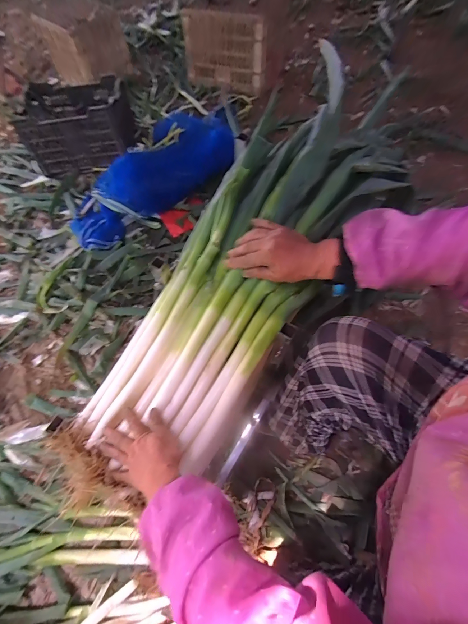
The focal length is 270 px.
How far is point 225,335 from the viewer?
1.550 feet

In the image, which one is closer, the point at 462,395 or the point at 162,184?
the point at 462,395

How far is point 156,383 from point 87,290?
642mm

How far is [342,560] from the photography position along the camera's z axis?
59.8cm

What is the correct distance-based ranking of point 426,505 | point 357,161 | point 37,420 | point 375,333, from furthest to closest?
point 37,420, point 357,161, point 375,333, point 426,505

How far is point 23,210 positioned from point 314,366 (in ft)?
4.754

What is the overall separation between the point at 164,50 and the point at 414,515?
2801mm

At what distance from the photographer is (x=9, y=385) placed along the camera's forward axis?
2.699 feet

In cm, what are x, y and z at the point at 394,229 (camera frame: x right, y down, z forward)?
(20.0, -9.7, 37.0)

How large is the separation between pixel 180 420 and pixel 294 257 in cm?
32.0

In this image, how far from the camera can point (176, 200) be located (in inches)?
49.60

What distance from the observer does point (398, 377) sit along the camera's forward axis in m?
0.384

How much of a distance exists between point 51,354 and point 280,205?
86.1 cm

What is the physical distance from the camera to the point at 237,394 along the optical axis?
0.435 meters

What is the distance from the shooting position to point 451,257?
0.346m

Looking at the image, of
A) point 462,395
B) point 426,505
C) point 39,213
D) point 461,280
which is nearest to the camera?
point 426,505

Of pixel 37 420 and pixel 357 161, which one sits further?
pixel 37 420

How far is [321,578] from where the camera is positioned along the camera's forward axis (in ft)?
0.667

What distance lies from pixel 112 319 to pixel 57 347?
0.664 ft

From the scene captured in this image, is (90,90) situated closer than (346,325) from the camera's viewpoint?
No

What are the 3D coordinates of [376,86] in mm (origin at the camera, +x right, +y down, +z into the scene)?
(848, -1336, 1877)

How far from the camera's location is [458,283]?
363 mm

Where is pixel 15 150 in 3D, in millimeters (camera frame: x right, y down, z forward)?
(-1167, -834, 1477)
